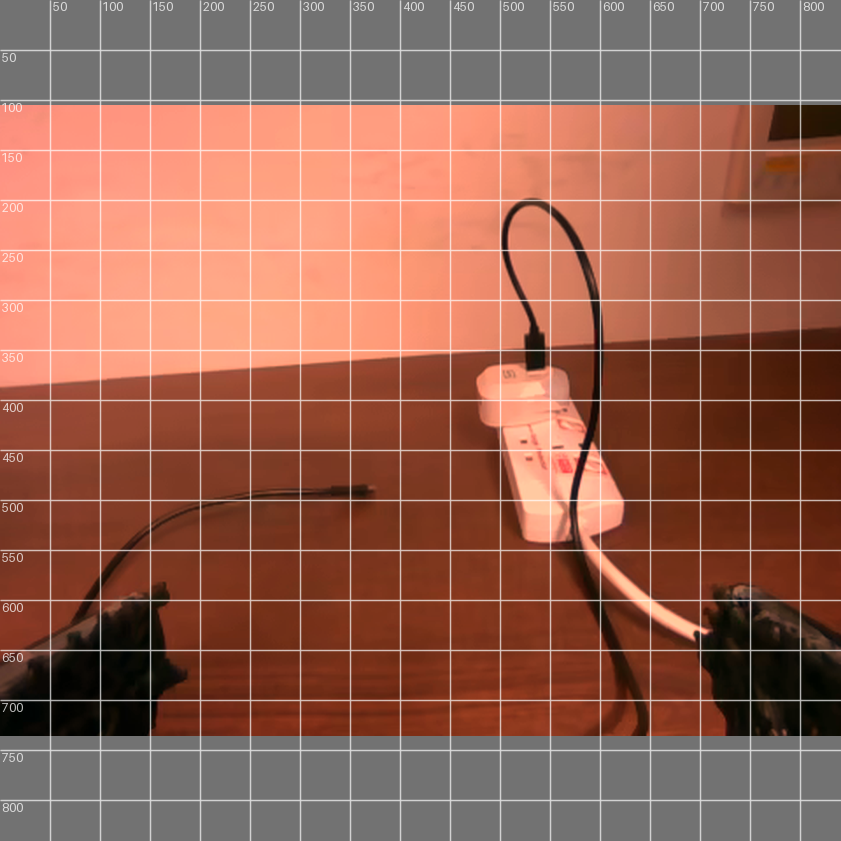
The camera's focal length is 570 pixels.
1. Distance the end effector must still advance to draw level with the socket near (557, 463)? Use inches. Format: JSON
{"answer_in": 10.5}
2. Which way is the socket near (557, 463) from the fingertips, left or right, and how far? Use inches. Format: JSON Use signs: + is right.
{"right_in": 3.1}
